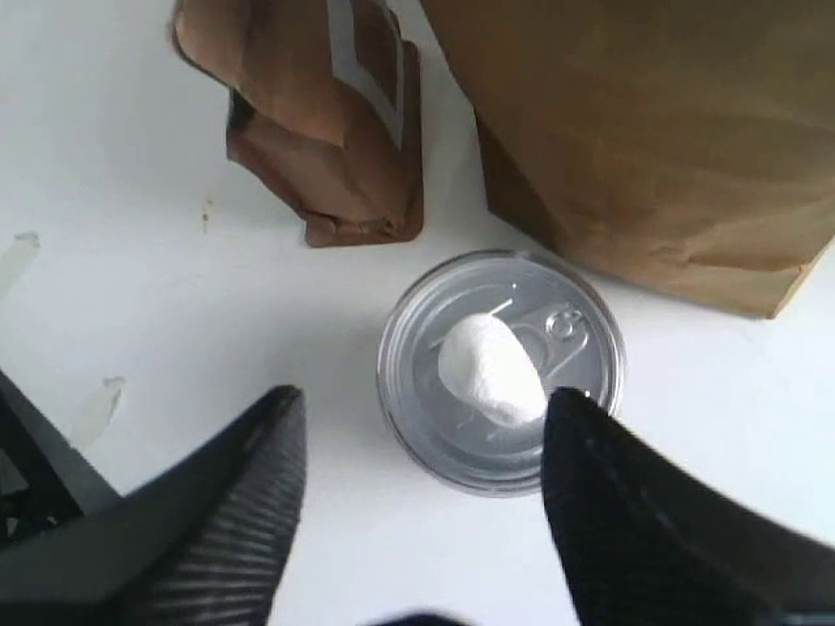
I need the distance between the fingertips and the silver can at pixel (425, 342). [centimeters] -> 8.5 cm
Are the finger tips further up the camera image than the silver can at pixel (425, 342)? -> no
